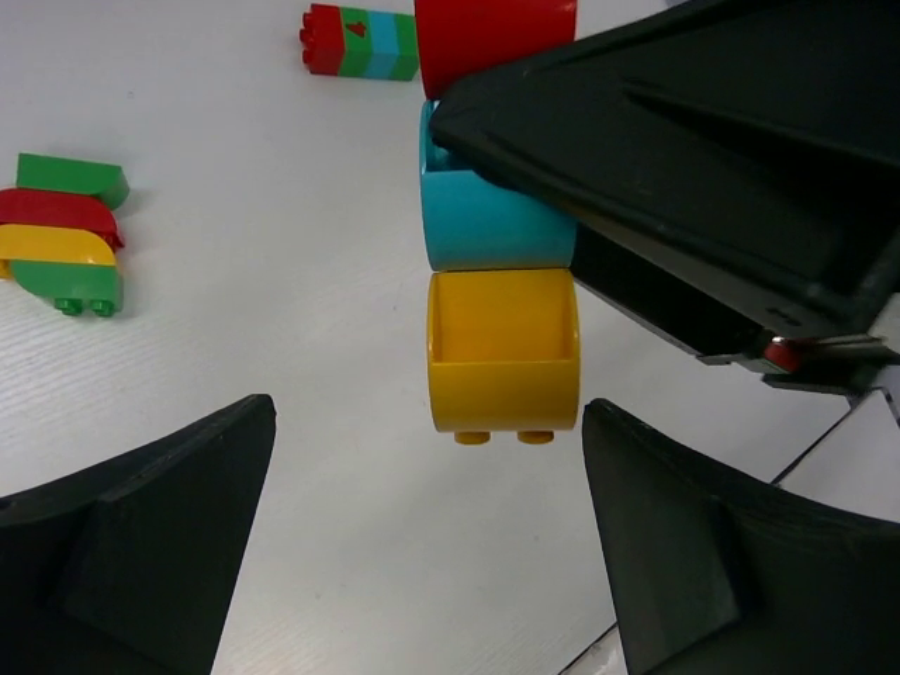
[request] Slicing the image top to bottom at a point between the yellow lego at <504, 350> and the green brick at <357, 45>, would the yellow lego at <504, 350> be in the right or left half?
[reply] right
[request] To keep a tool well away from the green brick at <357, 45>, on which side of the yellow lego at <504, 350> should it wait, right or left in the image?
[reply] right
[request] If an editor dragged the two together until they overlapped, respecting occlusion by depth, which of the yellow lego at <504, 350> or the green brick at <357, 45> would stay fully visible?
[reply] the yellow lego
[request] Under the convention that brightness falls off with distance from the lens in a depth image, which object shows up more dimly, the yellow lego at <504, 350> or the green brick at <357, 45>?
[reply] the green brick
